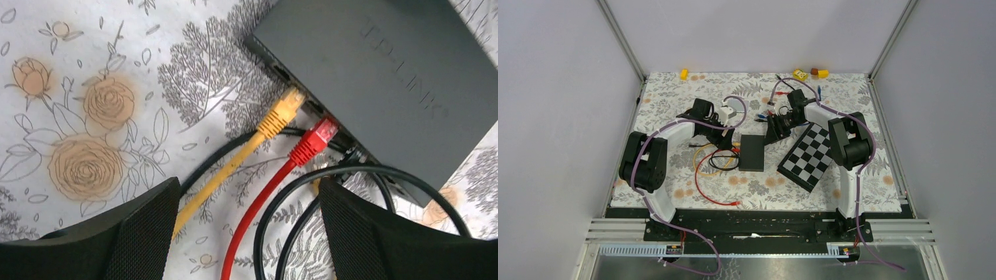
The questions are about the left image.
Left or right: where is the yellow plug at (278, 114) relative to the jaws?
right
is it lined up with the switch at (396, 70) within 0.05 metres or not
no
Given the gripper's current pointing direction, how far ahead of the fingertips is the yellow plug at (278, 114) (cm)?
3.6 centimetres
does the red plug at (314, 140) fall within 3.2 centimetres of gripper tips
no
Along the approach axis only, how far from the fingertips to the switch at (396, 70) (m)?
0.060 metres
